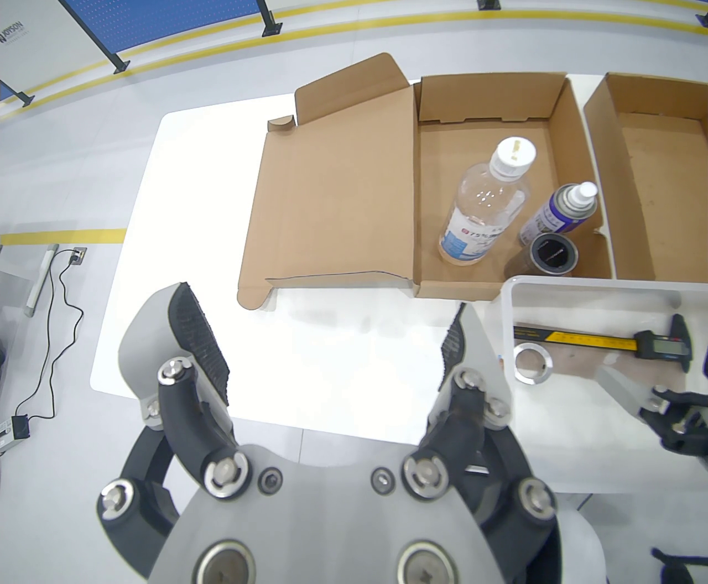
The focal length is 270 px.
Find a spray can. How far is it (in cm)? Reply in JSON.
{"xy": [571, 203], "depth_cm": 26.4}
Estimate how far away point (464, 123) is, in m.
0.419
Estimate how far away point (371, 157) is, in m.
0.383
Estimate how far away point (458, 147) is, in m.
0.412
